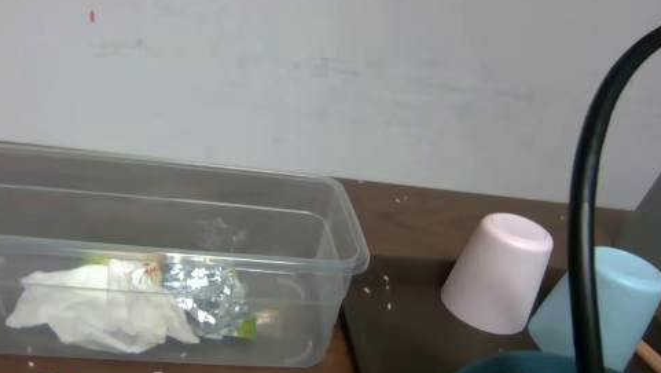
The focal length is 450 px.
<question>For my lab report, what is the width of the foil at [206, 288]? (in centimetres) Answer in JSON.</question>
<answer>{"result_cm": 4.1}</answer>
